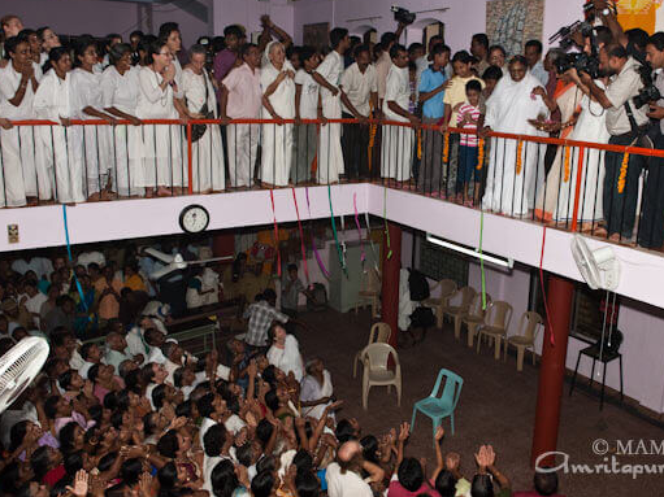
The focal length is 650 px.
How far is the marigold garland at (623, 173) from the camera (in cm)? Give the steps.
Edge pixels: (624, 153), (619, 194)
Physical span ≈ 36.3 cm
Span in the image = √((624 - 619)² + (194 - 153)²) = 41 px
Depth = focal length · physical span / span in the image = 650 · 36.3 / 41 = 575.5 cm
